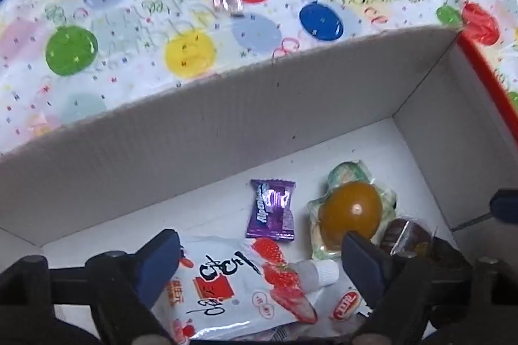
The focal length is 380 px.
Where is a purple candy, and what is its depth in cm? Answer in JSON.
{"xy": [272, 216], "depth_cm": 23.3}
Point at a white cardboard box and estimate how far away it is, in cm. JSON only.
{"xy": [400, 101], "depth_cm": 26.0}
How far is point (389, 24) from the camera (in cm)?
32.4
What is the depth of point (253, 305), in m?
0.171
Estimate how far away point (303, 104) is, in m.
0.200
